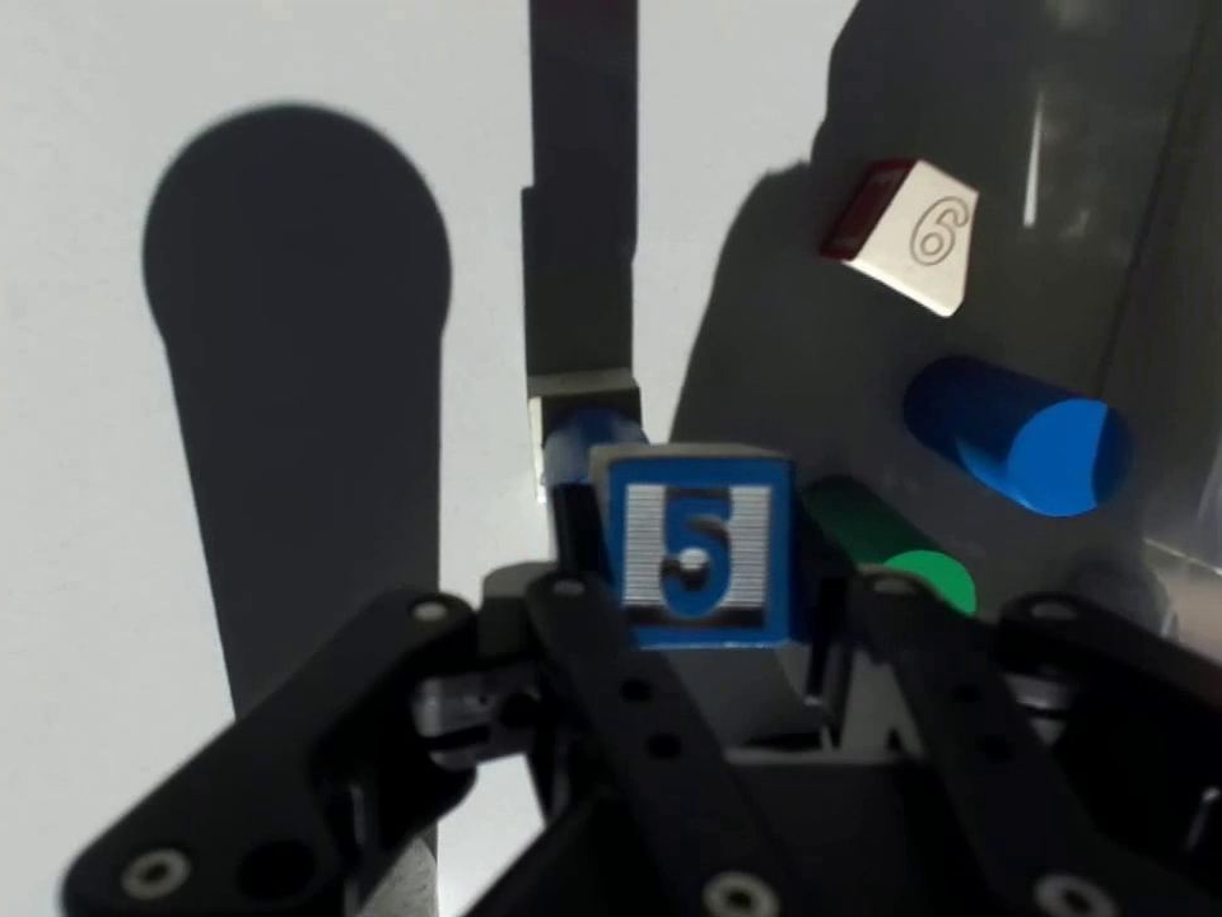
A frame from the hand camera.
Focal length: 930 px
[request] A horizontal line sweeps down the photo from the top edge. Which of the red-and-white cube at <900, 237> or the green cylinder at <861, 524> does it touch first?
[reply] the red-and-white cube
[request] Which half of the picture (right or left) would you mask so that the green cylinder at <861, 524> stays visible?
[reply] left
